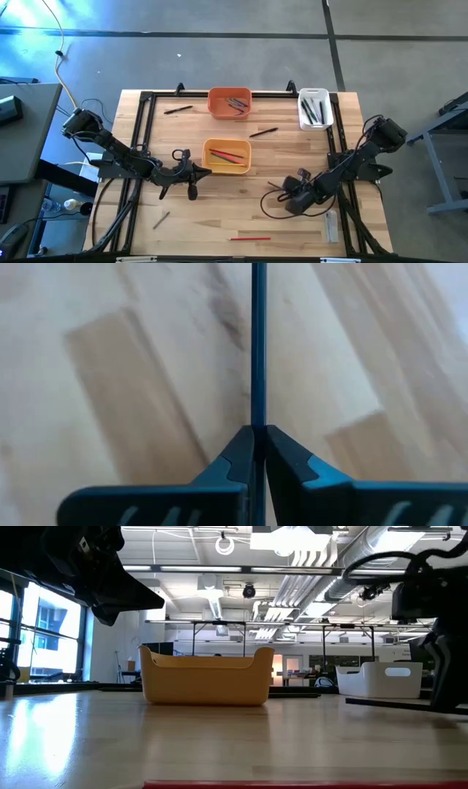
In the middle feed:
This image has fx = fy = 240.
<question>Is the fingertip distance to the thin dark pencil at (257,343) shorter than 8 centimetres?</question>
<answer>Yep</answer>
